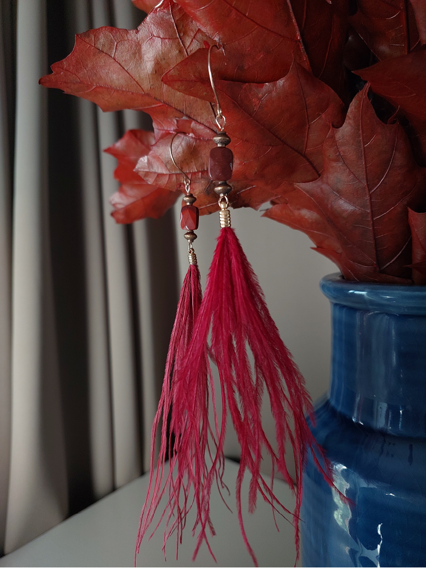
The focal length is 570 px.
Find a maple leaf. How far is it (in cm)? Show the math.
Pixel: (133, 185)
Edge pixels: (128, 131), (142, 217)
Size in the image = √((142 - 128)² + (217 - 131)²) = 87 px
Physical size ≈ 3.7 cm
Depth = focal length × physical size / size in the image = 570 × 3.7 / 87 = 24.2 cm
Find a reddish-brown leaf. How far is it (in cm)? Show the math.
Pixel: (268, 120)
Edge pixels: (169, 72), (321, 147)
Size in the image = √((321 - 169)² + (147 - 72)²) = 169 px
Physical size ≈ 5.0 cm
Depth = focal length × physical size / size in the image = 570 × 5.0 / 169 = 16.9 cm
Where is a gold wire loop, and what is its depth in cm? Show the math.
Pixel: (218, 108)
Edge pixels: (209, 47), (222, 131)
Size in the image = √((222 - 209)² + (131 - 47)²) = 85 px
Physical size ≈ 2.5 cm
Depth = focal length × physical size / size in the image = 570 × 2.5 / 85 = 16.8 cm
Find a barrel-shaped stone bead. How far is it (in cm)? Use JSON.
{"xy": [220, 163], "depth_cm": 16.5}
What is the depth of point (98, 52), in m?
0.180
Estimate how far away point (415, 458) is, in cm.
16.3
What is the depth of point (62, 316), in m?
0.324
